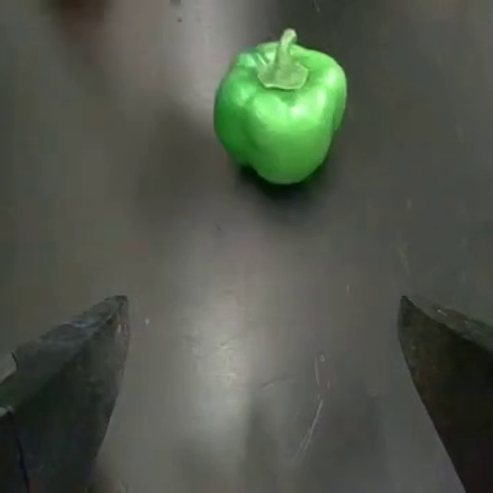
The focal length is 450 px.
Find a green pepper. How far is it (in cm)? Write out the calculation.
Position in the image: (280, 102)
Endpoints: (244, 165), (317, 50)
Apparent span = √((317 - 244)² + (165 - 50)²) = 136 px
True span ≈ 7.7 cm
Distance = focal length · true span / apparent span = 450 · 7.7 / 136 = 25.5 cm
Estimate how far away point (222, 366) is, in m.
0.263
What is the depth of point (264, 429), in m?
0.247
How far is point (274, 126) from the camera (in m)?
0.236
